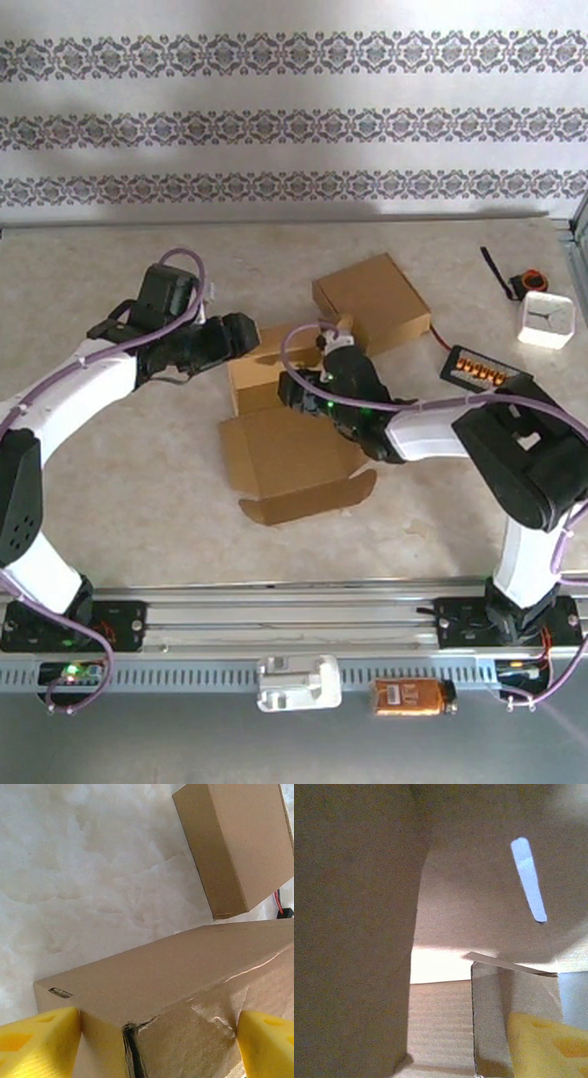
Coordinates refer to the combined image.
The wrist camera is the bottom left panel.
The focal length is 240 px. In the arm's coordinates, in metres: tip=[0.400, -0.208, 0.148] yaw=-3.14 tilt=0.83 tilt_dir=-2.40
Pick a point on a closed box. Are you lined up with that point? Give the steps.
Closed box: at (235, 845)
Spot straight below the gripper: (159, 1020)
Error right in the picture ≈ 0.162 m
Error up in the picture ≈ 0.141 m
Picture right, in the arm's axes = (cos(yaw), sin(yaw)) = (cos(-3.14), sin(-3.14)) = (-1.000, -0.002)
Picture up, in the arm's axes = (-sin(yaw), cos(yaw)) = (0.002, -1.000)
Move = error right · picture right + error up · picture up = 0.162 · (-1.000, -0.002) + 0.141 · (0.002, -1.000) = (-0.162, -0.141) m
New position = tip + move = (0.400, -0.208) + (-0.162, -0.141) = (0.238, -0.349) m
Length of the move = √((-0.162)² + (-0.141)²) = 0.215 m
Lined up (within 0.02 m)? 0.215 ≥ 0.02, so no
